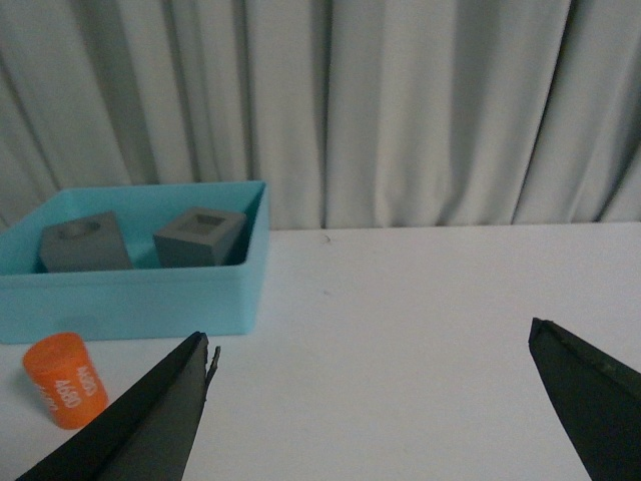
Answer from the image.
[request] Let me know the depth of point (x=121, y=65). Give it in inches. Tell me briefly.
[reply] 22 inches or so.
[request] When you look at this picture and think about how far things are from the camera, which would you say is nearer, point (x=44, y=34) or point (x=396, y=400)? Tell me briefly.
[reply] Going with point (x=396, y=400).
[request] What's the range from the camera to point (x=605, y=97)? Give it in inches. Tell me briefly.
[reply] I'd say 22 inches.
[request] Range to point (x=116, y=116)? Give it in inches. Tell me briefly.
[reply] Point (x=116, y=116) sits about 23 inches away.
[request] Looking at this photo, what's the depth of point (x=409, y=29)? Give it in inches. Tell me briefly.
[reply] Point (x=409, y=29) sits about 21 inches away.
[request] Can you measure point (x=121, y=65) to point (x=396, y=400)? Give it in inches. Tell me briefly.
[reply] Close to 22 inches.
